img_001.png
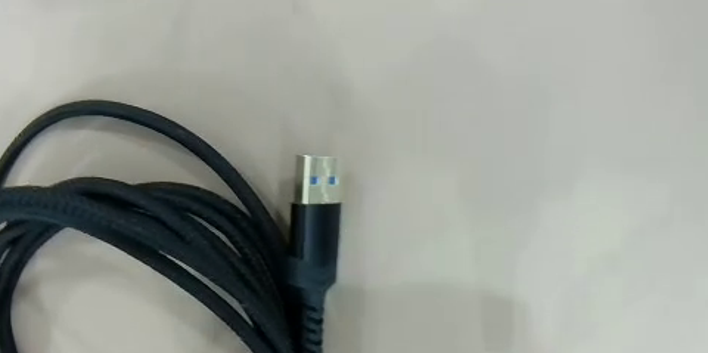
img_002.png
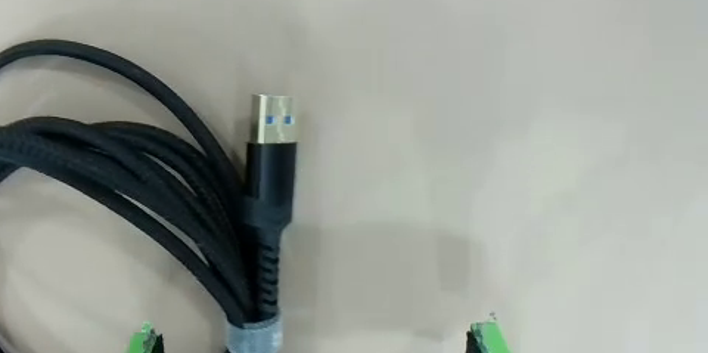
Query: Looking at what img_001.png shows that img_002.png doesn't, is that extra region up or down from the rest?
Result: up
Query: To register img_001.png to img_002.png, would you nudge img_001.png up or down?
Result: up
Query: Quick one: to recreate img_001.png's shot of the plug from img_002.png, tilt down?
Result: no
